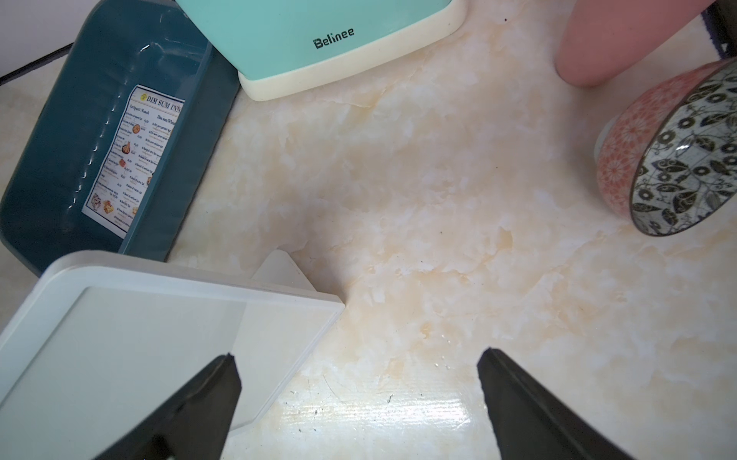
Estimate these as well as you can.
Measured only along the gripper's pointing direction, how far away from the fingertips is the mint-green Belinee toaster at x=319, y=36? Approx. 258 millimetres.
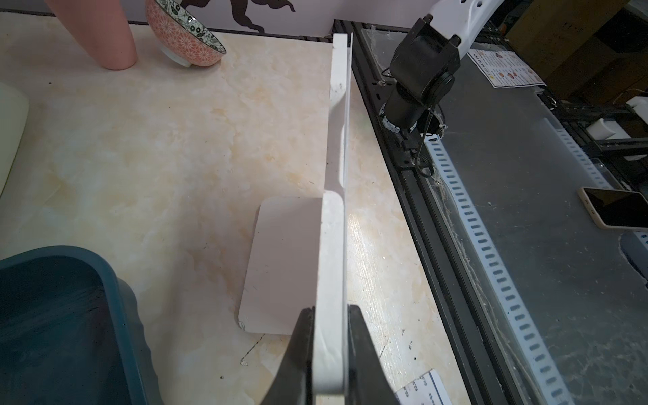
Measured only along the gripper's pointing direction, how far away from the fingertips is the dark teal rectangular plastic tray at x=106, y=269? Approx. 75 millimetres.
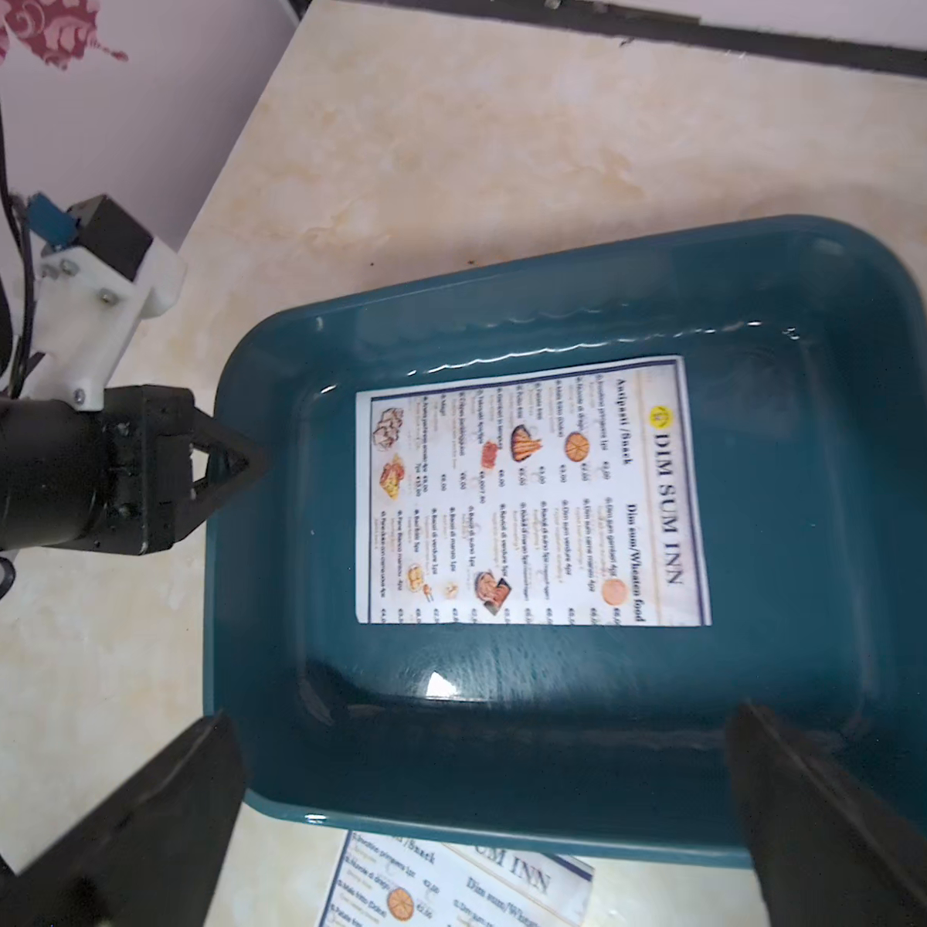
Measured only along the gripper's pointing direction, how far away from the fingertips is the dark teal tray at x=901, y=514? Approx. 141 millimetres.
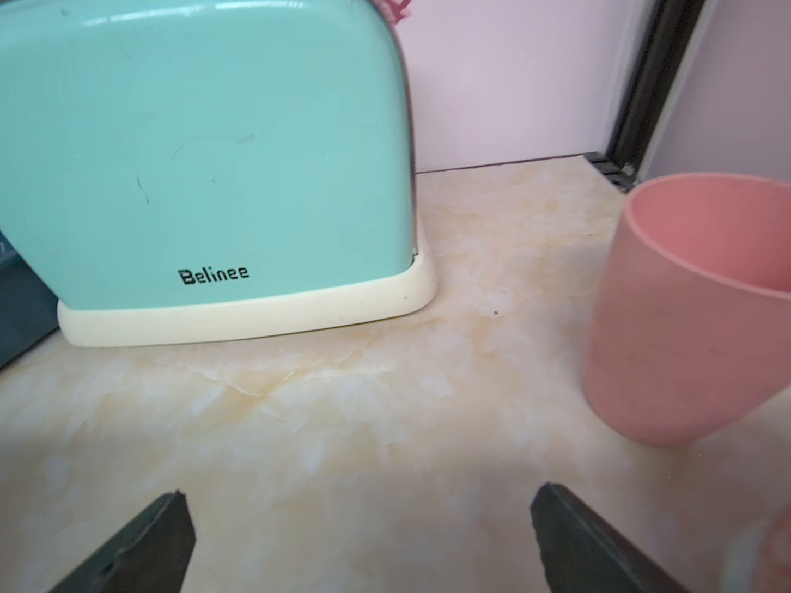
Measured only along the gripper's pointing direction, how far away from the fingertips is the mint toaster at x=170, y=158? Approx. 145 millimetres.
